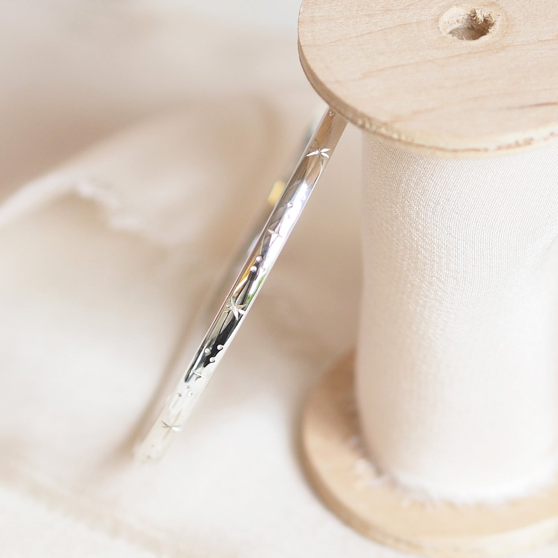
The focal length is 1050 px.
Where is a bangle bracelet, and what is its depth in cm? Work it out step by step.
Position in the image: (245, 286)
Edge pixels: (147, 459), (340, 116)
Size in the image = √((340 - 147)² + (459 - 116)²) = 394 px
Physical size ≈ 5.9 cm
Depth = focal length · physical size / size in the image = 1050 · 5.9 / 394 = 15.7 cm
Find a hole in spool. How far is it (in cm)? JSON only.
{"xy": [467, 22], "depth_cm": 14.9}
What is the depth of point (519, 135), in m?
0.13
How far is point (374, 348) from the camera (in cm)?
18.2
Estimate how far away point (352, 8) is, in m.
0.15
